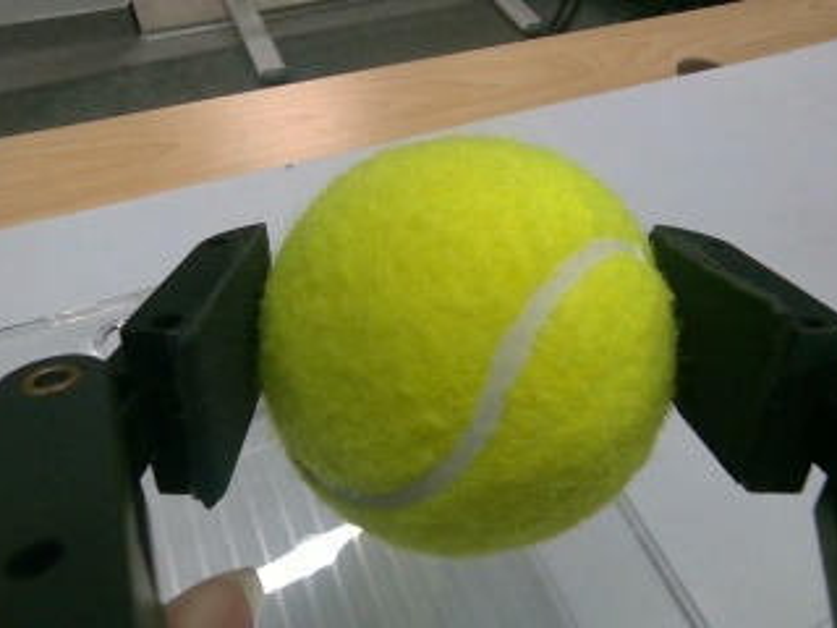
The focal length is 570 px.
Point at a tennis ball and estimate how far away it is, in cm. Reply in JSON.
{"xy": [469, 341], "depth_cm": 7.6}
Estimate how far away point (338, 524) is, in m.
0.207
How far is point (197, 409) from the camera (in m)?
0.078
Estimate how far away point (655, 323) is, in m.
0.087
